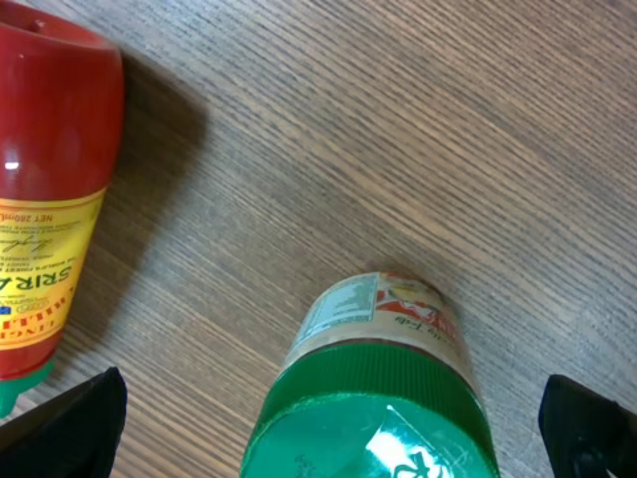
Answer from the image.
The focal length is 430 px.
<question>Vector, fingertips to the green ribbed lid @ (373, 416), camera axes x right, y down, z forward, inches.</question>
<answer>(0.4, 0.3, 0.2)</answer>
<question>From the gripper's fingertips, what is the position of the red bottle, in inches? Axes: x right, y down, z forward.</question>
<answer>(-3.6, -3.2, 1.1)</answer>
